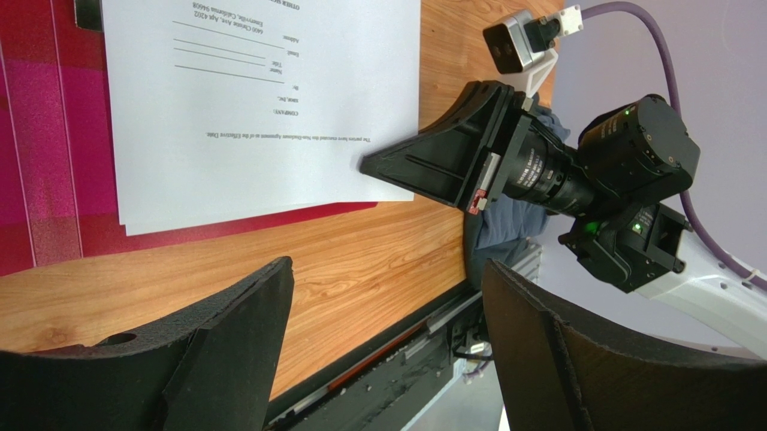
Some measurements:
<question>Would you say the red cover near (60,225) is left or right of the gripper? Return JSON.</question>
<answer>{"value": "left"}</answer>
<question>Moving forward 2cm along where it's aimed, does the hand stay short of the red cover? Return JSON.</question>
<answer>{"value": true}</answer>
